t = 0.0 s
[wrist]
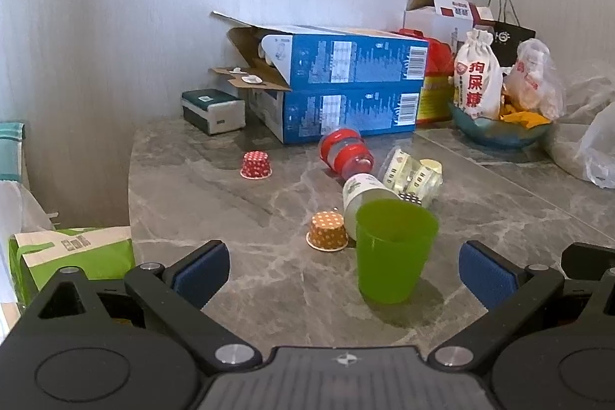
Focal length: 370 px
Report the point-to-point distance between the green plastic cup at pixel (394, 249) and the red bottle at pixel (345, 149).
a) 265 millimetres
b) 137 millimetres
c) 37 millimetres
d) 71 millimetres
a
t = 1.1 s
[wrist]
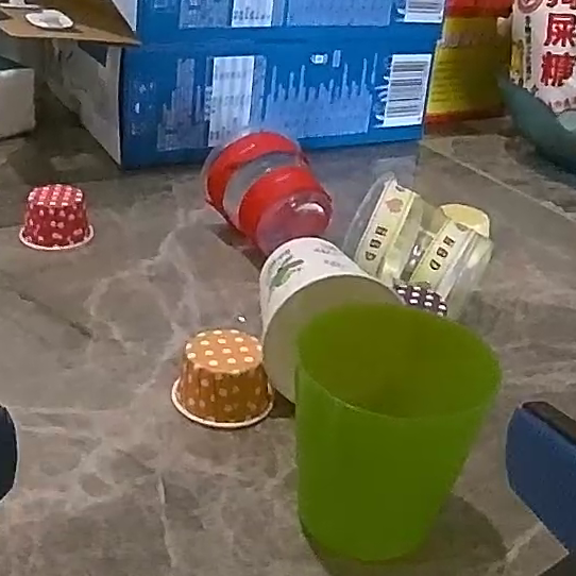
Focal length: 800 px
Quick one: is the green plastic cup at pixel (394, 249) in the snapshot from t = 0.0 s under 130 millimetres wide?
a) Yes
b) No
a
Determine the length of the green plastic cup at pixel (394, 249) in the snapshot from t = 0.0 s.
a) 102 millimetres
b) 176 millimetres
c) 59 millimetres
a
